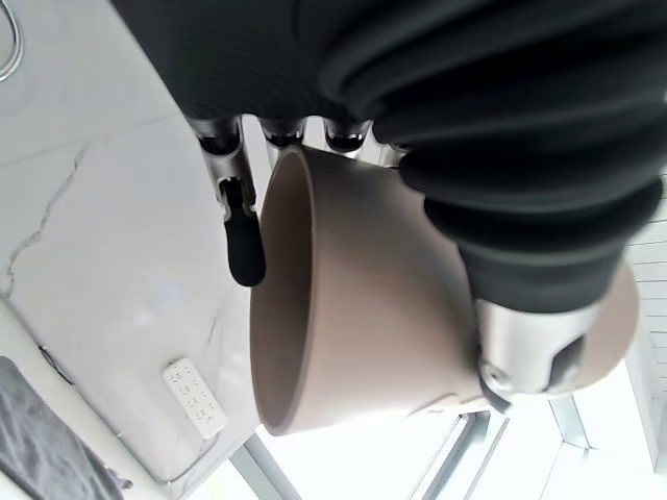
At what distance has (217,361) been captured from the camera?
2.877ft

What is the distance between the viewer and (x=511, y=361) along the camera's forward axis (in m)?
0.086

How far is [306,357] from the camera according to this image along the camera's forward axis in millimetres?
88

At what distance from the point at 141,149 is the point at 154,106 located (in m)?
0.121

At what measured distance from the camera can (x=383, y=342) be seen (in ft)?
0.299

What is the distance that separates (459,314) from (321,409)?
0.049 m

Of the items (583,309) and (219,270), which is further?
(219,270)

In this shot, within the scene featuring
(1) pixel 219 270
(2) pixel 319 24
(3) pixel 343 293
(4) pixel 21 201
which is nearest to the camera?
(2) pixel 319 24

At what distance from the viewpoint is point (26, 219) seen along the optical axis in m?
0.677

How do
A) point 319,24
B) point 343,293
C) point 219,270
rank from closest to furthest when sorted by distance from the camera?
point 319,24 < point 343,293 < point 219,270

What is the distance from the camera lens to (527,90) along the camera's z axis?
45mm

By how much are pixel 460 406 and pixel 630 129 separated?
8.9 centimetres

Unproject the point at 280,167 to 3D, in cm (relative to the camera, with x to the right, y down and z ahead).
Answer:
(-2.3, -4.0, 12.7)

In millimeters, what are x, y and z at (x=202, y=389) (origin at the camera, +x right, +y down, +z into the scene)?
(-350, 310, 831)

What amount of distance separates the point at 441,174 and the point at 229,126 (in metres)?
0.071

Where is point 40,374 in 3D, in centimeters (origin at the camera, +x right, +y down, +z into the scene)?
(-52.4, 18.7, 56.7)

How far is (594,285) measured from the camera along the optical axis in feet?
0.211

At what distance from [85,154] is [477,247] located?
3.093 ft

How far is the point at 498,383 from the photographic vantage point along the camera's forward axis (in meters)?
0.093

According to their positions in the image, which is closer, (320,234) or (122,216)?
(320,234)

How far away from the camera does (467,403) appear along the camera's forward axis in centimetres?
10.5

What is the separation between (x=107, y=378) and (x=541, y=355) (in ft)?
2.972

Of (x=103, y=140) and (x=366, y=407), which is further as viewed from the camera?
(x=103, y=140)
